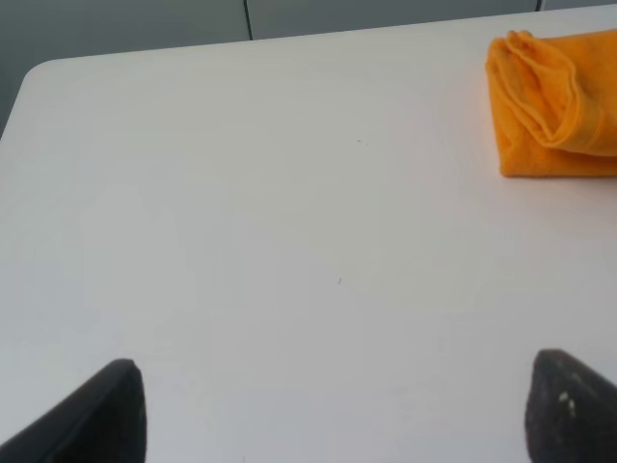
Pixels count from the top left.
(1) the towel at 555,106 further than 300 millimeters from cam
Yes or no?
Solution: Yes.
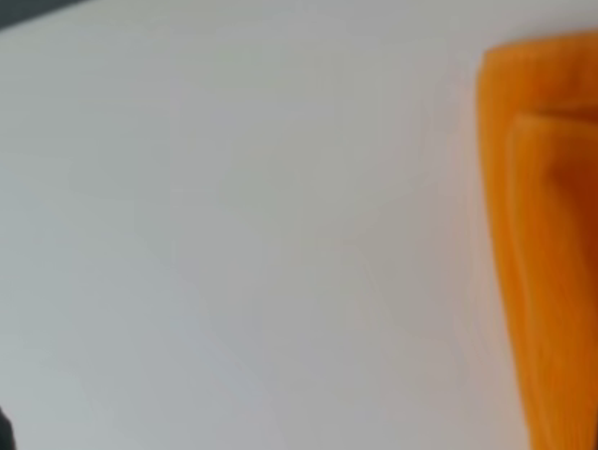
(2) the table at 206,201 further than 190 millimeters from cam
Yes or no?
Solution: Yes.
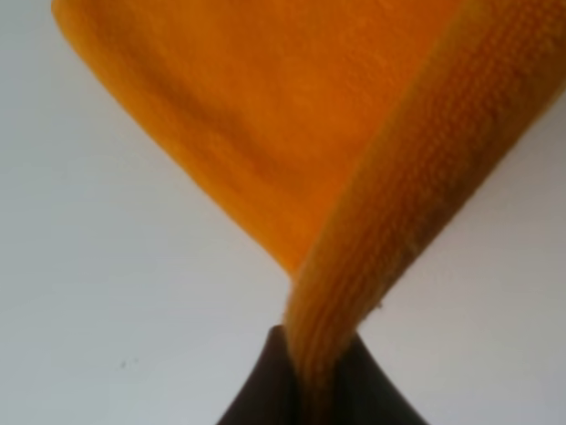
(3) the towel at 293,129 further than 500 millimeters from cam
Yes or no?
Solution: No.
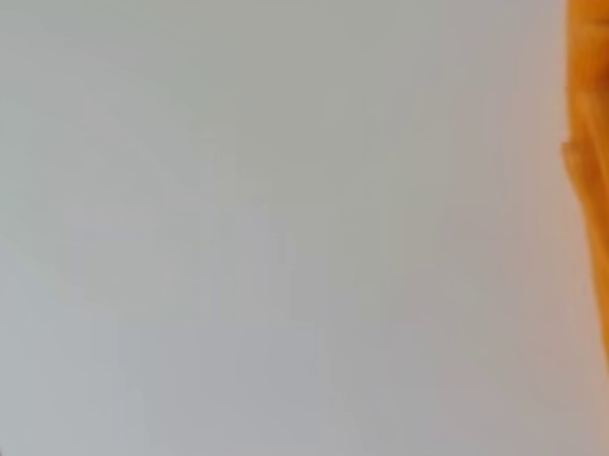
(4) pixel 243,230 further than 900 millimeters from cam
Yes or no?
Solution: No.
